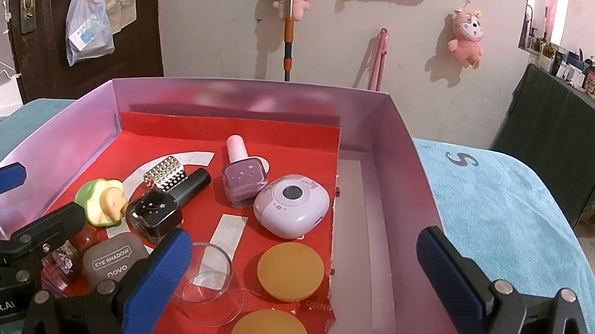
<question>Scanning the image column by column from right to left, which do you reach first, the lilac compact or the black nail polish seen at (167, 206)?
A) the black nail polish B) the lilac compact</question>
<answer>B</answer>
<question>From the camera's view, which of right or left makes the statement 'the green toy lies to the ___ of the lilac compact' true?
A) left B) right</question>
<answer>A</answer>
<question>If the pink-walled box seen at (396, 154) were pushed sideways toward the image's middle, would it go right or left?
A) left B) right</question>
<answer>A</answer>
<question>In a horizontally flipped copy of this photo, which side of the green toy would the purple nail polish seen at (242, 177) be on: left or right?
A) right B) left</question>
<answer>B</answer>
